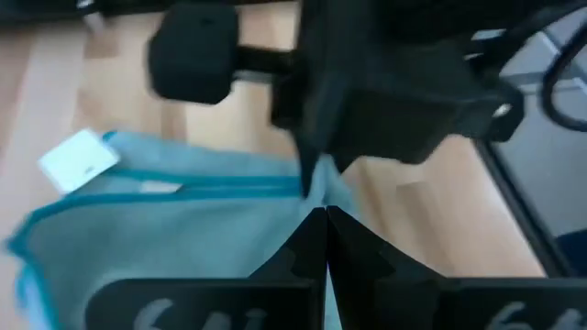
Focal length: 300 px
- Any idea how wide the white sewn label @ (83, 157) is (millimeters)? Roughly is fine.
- 46 mm
